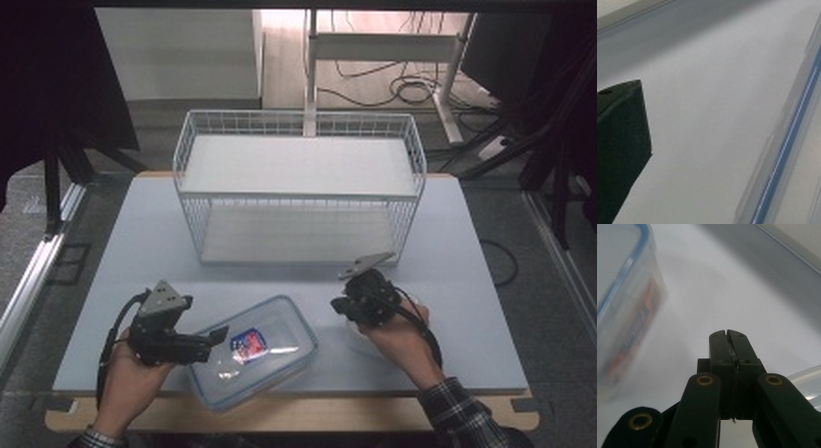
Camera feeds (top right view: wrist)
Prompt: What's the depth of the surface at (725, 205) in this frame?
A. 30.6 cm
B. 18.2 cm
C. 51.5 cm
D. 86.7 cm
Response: B

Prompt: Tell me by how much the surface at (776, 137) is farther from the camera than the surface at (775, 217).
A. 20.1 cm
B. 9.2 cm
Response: B

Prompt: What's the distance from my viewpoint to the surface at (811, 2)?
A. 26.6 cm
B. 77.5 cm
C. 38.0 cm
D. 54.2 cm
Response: A

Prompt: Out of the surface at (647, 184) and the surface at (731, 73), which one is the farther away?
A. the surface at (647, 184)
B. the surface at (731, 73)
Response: B

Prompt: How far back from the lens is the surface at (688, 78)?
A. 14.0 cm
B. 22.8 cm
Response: B

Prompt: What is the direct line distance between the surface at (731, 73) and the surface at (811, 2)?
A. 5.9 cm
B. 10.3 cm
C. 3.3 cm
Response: B

